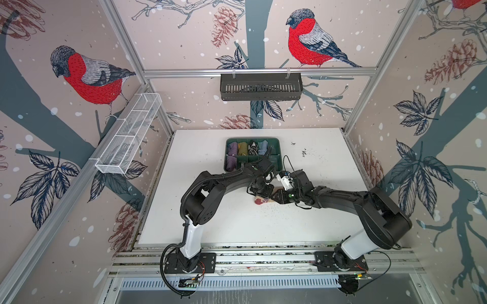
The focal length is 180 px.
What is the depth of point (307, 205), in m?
0.69
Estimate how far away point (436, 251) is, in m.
0.66
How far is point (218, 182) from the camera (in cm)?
54.0
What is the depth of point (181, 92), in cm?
105.5
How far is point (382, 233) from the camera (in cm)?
44.0
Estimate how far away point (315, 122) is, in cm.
122.2
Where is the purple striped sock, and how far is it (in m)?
(231, 161), 0.980 m
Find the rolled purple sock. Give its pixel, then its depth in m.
(232, 147), 1.060 m
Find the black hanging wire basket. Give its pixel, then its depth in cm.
(287, 88), 94.4 cm
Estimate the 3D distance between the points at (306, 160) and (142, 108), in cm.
92.1
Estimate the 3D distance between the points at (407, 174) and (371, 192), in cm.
42.8
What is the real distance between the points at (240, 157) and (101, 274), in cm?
73.8
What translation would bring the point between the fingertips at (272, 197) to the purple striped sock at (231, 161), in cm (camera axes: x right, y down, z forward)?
-21.1, -16.9, 8.0
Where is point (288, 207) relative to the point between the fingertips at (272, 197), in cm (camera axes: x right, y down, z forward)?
7.5, 4.6, -0.4
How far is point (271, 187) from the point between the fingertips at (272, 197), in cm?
9.7
